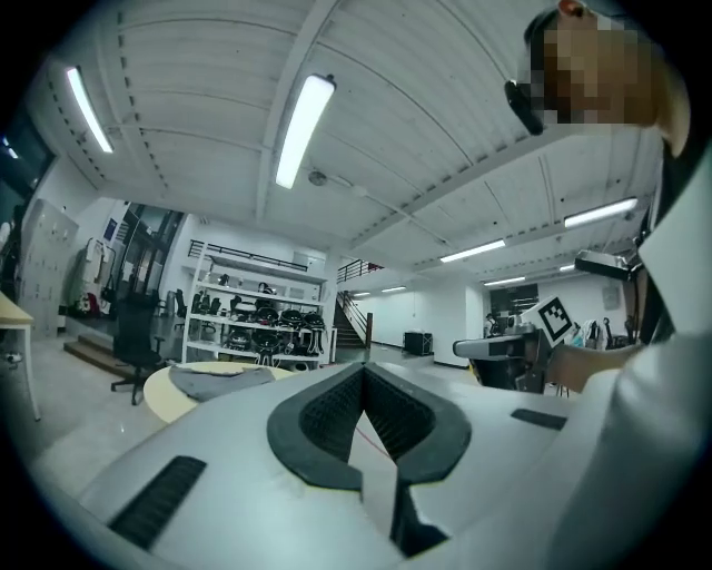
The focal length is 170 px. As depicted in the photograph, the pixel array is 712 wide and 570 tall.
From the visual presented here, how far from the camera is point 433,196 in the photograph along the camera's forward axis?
1928 mm

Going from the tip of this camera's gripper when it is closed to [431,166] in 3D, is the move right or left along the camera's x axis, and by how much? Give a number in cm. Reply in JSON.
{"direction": "right", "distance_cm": 80.2}

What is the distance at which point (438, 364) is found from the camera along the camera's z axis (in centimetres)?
455.0

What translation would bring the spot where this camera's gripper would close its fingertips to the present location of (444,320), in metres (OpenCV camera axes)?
(2.539, 1.002, 4.662)

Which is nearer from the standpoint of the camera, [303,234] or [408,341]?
[303,234]

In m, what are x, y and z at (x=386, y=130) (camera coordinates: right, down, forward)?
(0.251, -1.505, 1.286)

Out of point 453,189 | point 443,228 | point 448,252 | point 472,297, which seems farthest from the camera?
point 472,297

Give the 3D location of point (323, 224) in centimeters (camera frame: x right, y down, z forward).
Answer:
(-69.0, -112.6, 295.2)

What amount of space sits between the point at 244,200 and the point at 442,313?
5.601m

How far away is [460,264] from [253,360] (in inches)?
198.11

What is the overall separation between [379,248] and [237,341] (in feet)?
10.433

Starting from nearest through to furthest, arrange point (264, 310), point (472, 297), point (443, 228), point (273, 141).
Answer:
point (273, 141)
point (264, 310)
point (443, 228)
point (472, 297)

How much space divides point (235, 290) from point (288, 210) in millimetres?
1534

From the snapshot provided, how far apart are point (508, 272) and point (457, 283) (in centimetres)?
167.1

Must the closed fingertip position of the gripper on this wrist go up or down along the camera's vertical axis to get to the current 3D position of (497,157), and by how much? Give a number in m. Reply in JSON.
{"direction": "up", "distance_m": 1.394}

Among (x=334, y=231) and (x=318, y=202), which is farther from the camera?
(x=334, y=231)

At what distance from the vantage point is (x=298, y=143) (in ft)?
3.613

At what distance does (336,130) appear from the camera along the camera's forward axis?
4.279ft

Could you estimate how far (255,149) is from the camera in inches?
55.03

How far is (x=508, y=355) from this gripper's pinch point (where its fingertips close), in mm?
223

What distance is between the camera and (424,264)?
4.257m

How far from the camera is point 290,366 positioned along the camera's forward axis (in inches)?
93.15

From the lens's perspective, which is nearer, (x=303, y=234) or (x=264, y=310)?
(x=264, y=310)

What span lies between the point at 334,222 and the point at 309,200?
2.070ft

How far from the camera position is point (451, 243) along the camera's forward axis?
10.379 ft

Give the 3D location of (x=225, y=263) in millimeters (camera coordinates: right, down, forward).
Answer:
(-2130, -350, 2222)

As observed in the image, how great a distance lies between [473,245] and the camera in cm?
315.6
